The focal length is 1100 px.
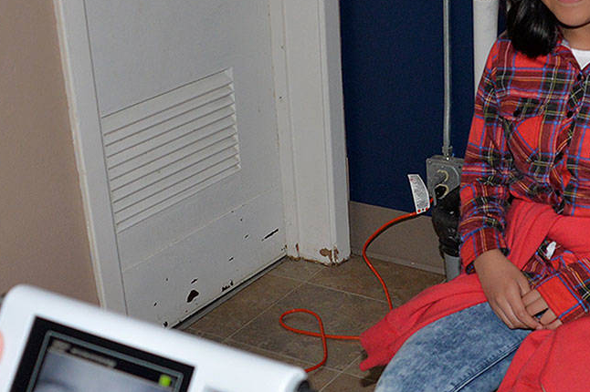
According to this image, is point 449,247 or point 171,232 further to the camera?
point 171,232

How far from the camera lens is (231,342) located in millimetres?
2949

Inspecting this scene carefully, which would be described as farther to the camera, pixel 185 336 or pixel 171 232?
pixel 171 232

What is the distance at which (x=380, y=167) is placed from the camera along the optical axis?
3276 millimetres

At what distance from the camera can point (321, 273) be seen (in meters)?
3.29

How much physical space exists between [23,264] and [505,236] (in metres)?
1.14

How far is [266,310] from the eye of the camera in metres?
3.11

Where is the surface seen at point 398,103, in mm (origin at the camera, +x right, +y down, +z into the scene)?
(299, -267, 3163)

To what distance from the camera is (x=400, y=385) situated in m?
1.82

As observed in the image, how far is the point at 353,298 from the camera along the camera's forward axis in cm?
312

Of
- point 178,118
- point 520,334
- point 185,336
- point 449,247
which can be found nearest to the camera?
point 185,336

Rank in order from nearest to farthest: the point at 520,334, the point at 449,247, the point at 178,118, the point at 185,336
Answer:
the point at 185,336 < the point at 520,334 < the point at 449,247 < the point at 178,118

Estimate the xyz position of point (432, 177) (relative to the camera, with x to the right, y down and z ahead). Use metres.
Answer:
(0.37, -0.05, 2.94)

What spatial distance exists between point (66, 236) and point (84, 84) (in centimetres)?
37

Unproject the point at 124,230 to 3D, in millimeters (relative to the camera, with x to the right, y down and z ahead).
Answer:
(-432, 88, 2812)

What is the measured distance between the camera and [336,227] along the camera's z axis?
3299 millimetres

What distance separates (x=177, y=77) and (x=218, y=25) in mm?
203

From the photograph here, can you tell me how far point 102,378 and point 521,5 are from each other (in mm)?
1182

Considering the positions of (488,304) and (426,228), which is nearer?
(488,304)

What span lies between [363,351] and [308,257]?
1.98 ft

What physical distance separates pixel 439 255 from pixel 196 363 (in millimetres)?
2231

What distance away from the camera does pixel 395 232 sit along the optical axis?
10.8 ft

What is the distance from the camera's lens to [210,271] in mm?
3124
